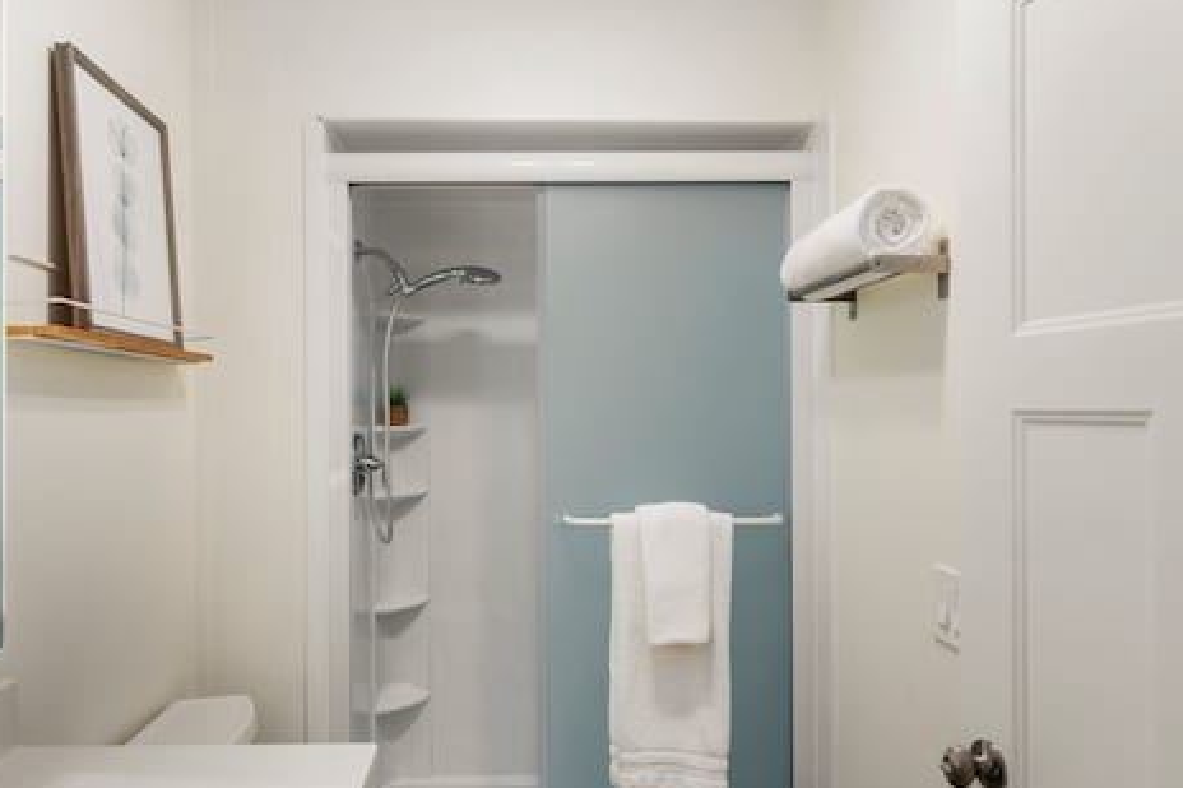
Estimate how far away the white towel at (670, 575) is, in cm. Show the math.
Opposite edges: (673, 502), (679, 646)
True span ≈ 33.5 cm
Span in pixels = √((679 − 673)² + (646 − 502)²) = 144 px
Focal length ≈ 910 px
Depth = focal length × true span ÷ span in pixels = 910 × 33.5 ÷ 144 = 211.7 cm
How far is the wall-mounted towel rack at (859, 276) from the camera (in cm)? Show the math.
Opposite edges: (788, 300), (950, 259)
True span ≈ 27.0 cm
Span in pixels = √((950 − 788)² + (300 − 259)²) = 167 px
Depth = focal length × true span ÷ span in pixels = 910 × 27.0 ÷ 167 = 147.1 cm
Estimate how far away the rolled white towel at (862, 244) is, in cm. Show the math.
Opposite edges: (779, 276), (942, 224)
True span ≈ 27.4 cm
Span in pixels = √((942 − 779)² + (276 − 224)²) = 171 px
Depth = focal length × true span ÷ span in pixels = 910 × 27.4 ÷ 171 = 145.8 cm
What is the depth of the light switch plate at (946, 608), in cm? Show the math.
Opposite edges: (946, 565), (946, 650)
True span ≈ 14.3 cm
Span in pixels = 650 − 565 = 85 px
Depth = focal length × true span ÷ span in pixels = 910 × 14.3 ÷ 85 = 153.1 cm
